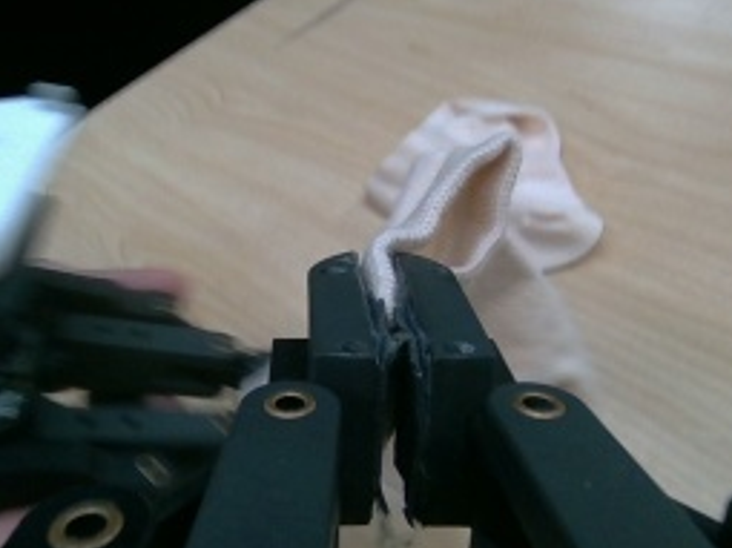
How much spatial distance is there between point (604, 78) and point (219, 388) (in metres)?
0.282

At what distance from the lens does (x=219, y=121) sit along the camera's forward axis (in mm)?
402

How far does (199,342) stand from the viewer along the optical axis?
178 mm

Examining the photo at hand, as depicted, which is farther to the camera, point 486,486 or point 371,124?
point 371,124

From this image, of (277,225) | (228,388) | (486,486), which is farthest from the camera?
(277,225)

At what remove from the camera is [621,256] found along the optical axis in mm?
271

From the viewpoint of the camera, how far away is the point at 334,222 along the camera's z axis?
0.319 metres

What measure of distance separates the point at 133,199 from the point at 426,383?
0.330m

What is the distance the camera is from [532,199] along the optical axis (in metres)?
0.286

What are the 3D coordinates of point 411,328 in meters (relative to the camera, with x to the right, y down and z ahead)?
(0.006, 0.007, 0.087)

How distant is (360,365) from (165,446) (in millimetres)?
87

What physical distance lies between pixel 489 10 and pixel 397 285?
37.7 centimetres

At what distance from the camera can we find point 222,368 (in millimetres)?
176

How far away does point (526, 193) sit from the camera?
0.948 ft

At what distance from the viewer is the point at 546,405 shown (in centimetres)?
7.3

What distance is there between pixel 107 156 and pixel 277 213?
0.490 ft

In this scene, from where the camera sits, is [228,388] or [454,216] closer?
[454,216]

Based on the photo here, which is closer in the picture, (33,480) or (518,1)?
(33,480)

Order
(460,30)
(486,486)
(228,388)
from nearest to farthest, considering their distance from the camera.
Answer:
(486,486), (228,388), (460,30)

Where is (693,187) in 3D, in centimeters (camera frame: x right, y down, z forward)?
(14.6, -3.9, 28.8)

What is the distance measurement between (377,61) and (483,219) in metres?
0.298

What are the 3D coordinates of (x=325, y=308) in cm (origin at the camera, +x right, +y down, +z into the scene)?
(-0.6, 0.5, 8.8)

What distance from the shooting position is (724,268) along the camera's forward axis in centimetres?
25.8
